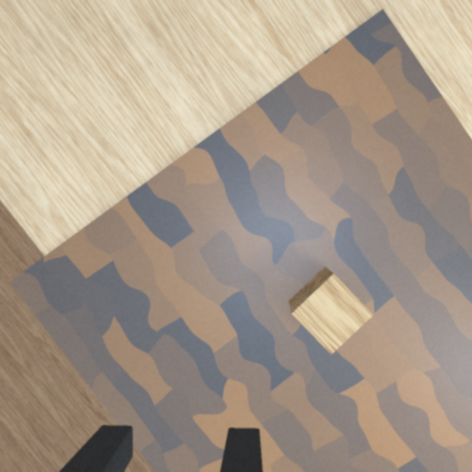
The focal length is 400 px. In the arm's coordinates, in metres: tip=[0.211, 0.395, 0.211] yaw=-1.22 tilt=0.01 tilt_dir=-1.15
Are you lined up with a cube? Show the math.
Cube: pixel (329, 309)
Spot straight below the gripper: (239, 285)
Error right in the image ≈ 0.073 m
Error up in the image ≈ -0.011 m
Image right, in the arm's axes = (cos(yaw), sin(yaw)) = (cos(-1.22), sin(-1.22)) = (0.344, -0.939)
Image up, in the arm's axes = (-sin(yaw), cos(yaw)) = (0.939, 0.344)
Move = error right × image right + error up × image up = 0.073 × (0.344, -0.939) + (-0.011) × (0.939, 0.344) = (0.015, -0.072) m
Goal = tip + move = (0.211, 0.395) + (0.015, -0.072) = (0.226, 0.323) m
Distance to move = √(0.015² + (-0.072)²) = 0.074 m
Lined up (within 0.02 m)? 0.074 ≥ 0.02, so no
